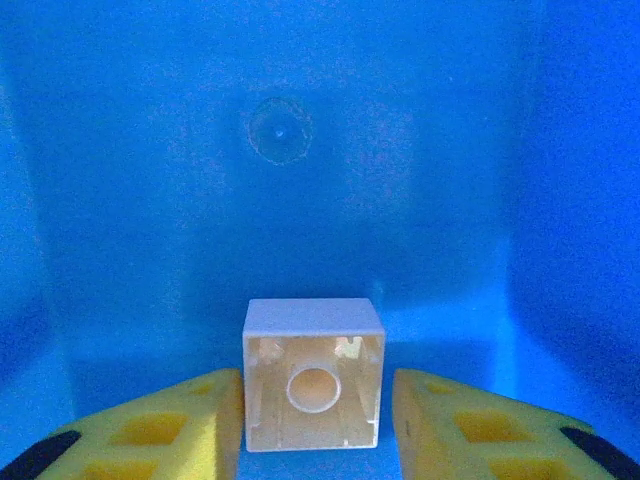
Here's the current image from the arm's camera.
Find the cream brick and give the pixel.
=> column 312, row 384
